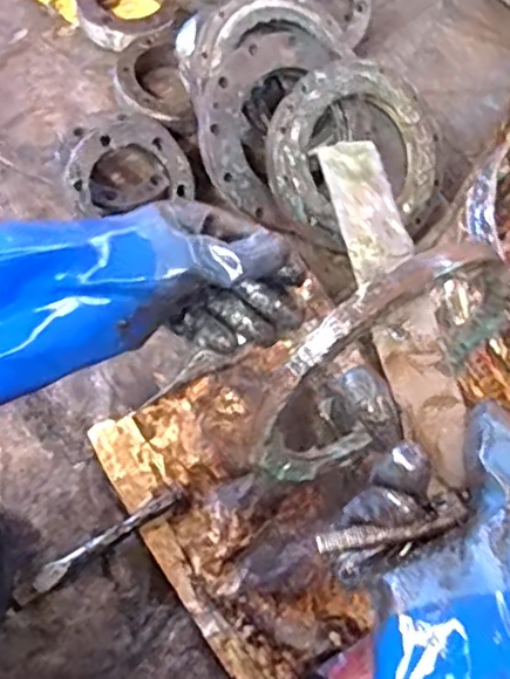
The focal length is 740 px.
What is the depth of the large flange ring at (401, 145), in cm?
97.8
